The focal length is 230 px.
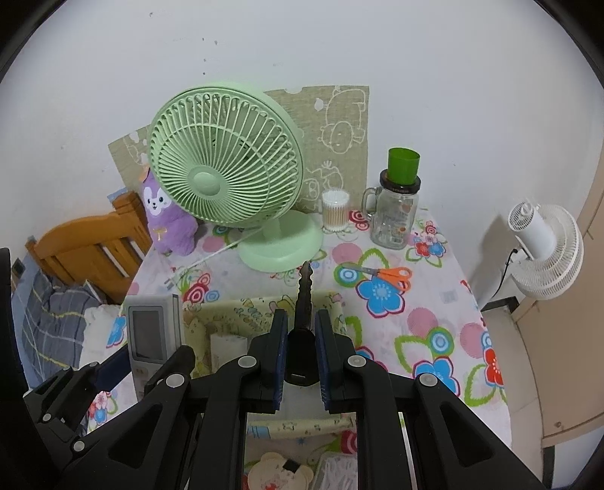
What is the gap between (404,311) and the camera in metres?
0.336

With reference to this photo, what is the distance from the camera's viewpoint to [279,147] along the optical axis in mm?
224

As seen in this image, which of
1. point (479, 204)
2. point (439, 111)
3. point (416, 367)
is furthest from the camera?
point (479, 204)

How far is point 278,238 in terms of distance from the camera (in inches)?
17.58

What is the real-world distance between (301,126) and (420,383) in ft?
1.476

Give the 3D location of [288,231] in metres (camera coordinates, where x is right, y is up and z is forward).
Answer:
(-0.022, 0.052, 0.457)

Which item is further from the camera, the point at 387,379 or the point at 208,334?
the point at 208,334

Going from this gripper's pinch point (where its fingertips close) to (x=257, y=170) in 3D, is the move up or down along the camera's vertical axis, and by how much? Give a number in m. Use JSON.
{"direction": "up", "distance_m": 0.131}

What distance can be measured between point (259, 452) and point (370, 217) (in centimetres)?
48.5

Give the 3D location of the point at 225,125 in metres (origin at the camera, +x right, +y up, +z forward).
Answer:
(-0.073, 0.130, 0.193)

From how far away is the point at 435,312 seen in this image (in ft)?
1.060

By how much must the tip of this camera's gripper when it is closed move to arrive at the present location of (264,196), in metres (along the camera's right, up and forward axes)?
(-0.043, 0.110, 0.137)

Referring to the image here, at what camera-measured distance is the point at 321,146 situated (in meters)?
0.428

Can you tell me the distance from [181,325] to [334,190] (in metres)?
0.399

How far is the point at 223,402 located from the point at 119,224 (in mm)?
671

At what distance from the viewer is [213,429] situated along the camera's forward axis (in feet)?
0.142

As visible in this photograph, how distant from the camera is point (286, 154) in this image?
0.233 metres

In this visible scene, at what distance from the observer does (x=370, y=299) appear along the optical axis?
35.8 cm

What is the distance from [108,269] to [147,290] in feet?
1.521

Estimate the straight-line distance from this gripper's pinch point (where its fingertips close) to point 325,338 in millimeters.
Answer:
40

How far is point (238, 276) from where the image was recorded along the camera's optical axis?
424 millimetres

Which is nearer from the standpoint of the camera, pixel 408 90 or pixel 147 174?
pixel 408 90

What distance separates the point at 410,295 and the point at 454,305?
0.083 metres

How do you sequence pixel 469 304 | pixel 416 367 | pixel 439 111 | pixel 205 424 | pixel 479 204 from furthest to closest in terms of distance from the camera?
1. pixel 479 204
2. pixel 439 111
3. pixel 469 304
4. pixel 416 367
5. pixel 205 424

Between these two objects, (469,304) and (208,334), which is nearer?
(208,334)

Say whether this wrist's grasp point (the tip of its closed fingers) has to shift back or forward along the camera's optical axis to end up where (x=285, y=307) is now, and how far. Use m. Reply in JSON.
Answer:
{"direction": "forward", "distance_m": 0.142}

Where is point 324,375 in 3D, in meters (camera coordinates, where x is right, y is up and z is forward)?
(0.008, -0.039, 0.070)
